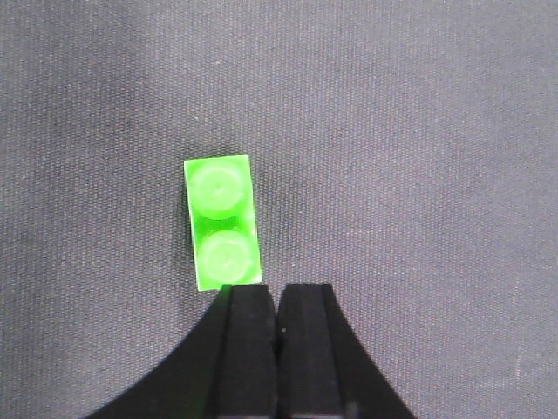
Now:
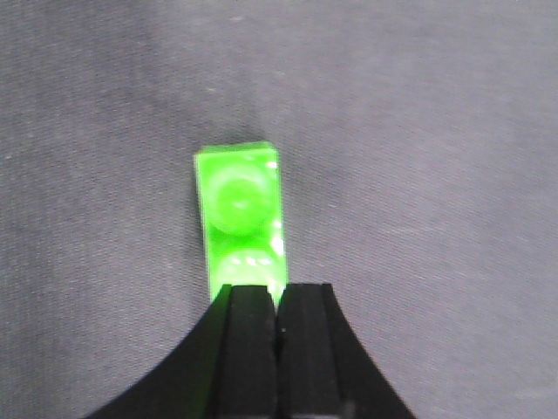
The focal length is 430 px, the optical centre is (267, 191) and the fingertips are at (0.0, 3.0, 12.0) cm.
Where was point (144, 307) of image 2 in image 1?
[136, 310]
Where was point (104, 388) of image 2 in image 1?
[98, 390]
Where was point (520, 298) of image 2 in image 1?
[471, 291]
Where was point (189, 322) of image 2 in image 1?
[177, 323]
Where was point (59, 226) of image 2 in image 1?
[64, 236]
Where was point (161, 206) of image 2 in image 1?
[153, 216]
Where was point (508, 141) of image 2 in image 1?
[444, 155]
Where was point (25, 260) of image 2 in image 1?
[32, 268]
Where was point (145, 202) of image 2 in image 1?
[139, 213]
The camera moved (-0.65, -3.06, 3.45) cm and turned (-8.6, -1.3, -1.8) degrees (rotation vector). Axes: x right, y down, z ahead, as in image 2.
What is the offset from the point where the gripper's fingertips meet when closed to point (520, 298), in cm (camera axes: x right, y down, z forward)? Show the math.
Same point in image 1: (471, 291)
Lens distortion: small
Without the rotation = (471, 291) rotated by (8.6, 1.3, 1.8) degrees = (476, 232)
Shift in y = 232 - 298 = -66 px
Pixels from centre = 232 - 191 = 41 px
Depth = (focal length * move down - pixels from centre * move ahead) / shift = (430 * (-3.06) - 41 * 3.45) / (-66) = (-1315.8 - 141.45) / (-66) = -1457.25 / (-66) = 22.1 cm
Right of the camera = (x - centre x) * depth / focal length = (520 - 267) * 22.1 / 430 = 13.0 cm
Down from the camera = (y - centre y) * depth / focal length = (298 - 191) * 22.1 / 430 = 5.5 cm
Offset = (right, down, depth) - fingertips = (13.0, 5.5, 22.1) - (0.0, 3.0, 12.0) = (13.0, 2.5, 10.1) cm
If I closed now, would that point be between the fingertips? no
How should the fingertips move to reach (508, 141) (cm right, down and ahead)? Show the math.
Same point in image 1: (444, 155)
Lens distortion: small
Without the rotation = (444, 155) rotated by (8.6, 1.3, 1.8) degrees = (462, 94)
Shift in y = 94 - 141 = -47 px
Pixels from centre = 94 - 191 = -97 px
Depth = (focal length * move down - pixels from centre * move ahead) / shift = (430 * (-3.06) - (-97) * 3.45) / (-47) = (-1315.8 - (-334.65)) / (-47) = -981.15 / (-47) = 20.9 cm
Right of the camera = (x - centre x) * depth / focal length = (508 - 267) * 20.9 / 430 = 11.7 cm
Down from the camera = (y - centre y) * depth / focal length = (141 - 191) * 20.9 / 430 = -2.4 cm
Offset = (right, down, depth) - fingertips = (11.7, -2.4, 20.9) - (0.0, 3.0, 12.0) = (11.7, -5.4, 8.9) cm
If I closed now, would that point be between the fingertips? no
